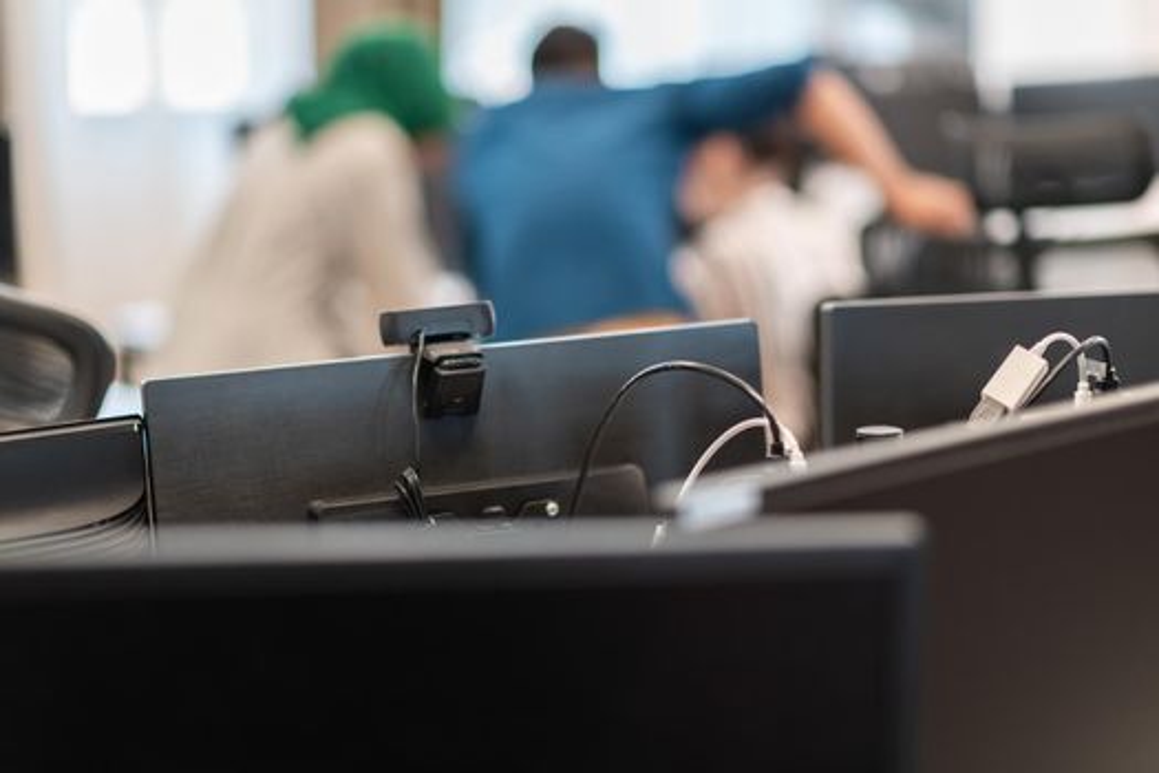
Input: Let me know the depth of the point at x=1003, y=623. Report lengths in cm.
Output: Around 207 centimetres
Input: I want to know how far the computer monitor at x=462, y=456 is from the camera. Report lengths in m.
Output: Around 2.62 metres
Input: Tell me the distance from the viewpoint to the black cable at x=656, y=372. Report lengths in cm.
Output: Around 265 centimetres
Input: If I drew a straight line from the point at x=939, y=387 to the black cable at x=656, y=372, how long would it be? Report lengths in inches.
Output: Around 13 inches
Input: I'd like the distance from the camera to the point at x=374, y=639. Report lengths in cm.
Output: Around 182 centimetres
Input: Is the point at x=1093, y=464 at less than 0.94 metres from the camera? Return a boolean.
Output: False
